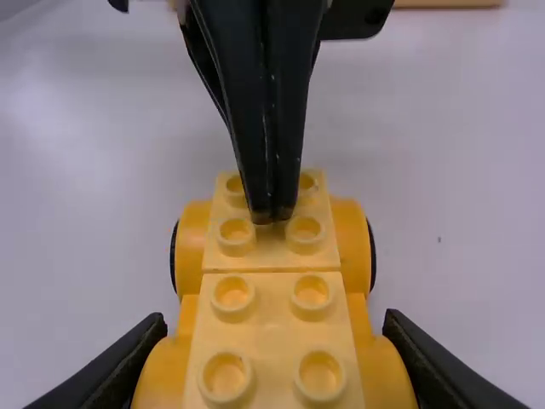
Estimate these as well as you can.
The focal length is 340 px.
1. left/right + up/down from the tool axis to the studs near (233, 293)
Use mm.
10 left; 22 up
